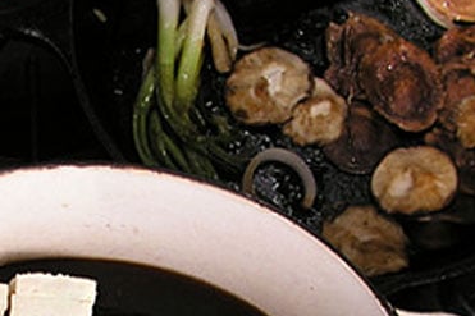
Prompt: Could you estimate how far point (x=338, y=36) is from the camera? Answer in centimeters. Roughly is fine.
Response: 92 cm

Prompt: I'd like to know the distance between the onion ring at (x=288, y=163) and the grilled mushroom at (x=266, y=86). Answer in centimeters. Roughly is fine.
Response: 4 cm

Prompt: Tell me the distance between point (x=263, y=54) and point (x=338, y=36). Answer in centimeters. Roughly is fine.
Response: 5 cm

Prompt: How far is point (x=347, y=88) located from point (x=379, y=189)? Answer in centimeters. Roughly is fine.
Response: 6 cm

Prompt: How far away does the onion ring at (x=288, y=163) sit from the point where this was shot? Answer in centimeters. Roughly is fine.
Response: 88 cm

Prompt: Check: the grilled mushroom at (x=266, y=86) nearer than 70 cm to camera? Return a boolean.
Response: false

